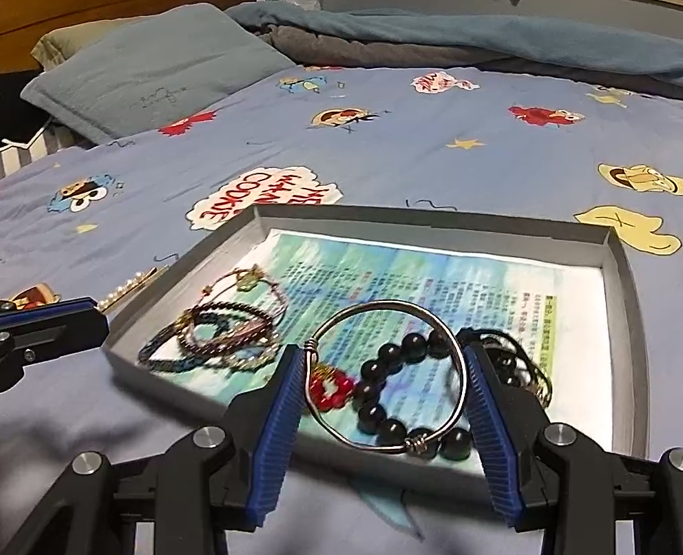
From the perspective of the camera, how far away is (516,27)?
2.893 ft

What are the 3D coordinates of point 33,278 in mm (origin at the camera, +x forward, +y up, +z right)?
(363, -6, -329)

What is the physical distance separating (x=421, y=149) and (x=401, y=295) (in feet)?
0.977

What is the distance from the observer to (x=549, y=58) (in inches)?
33.70

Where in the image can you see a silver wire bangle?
(386, 374)

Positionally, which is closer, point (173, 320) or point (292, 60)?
point (173, 320)

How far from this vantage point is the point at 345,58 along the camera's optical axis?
3.582ft

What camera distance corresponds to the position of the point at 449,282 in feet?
0.914

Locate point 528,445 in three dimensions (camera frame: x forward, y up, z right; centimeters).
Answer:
(7.3, -3.4, 3.6)

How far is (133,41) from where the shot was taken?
86.4 centimetres

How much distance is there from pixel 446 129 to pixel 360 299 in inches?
15.85

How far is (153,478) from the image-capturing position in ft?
0.243

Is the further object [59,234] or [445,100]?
[445,100]

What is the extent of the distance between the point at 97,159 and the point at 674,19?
2.394m

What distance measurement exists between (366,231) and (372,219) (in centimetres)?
1.1

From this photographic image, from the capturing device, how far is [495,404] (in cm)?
8.9

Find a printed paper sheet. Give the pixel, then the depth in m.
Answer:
(455, 277), 0.282 m

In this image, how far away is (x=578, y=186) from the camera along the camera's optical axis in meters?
0.381

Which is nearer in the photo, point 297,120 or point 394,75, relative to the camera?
point 297,120
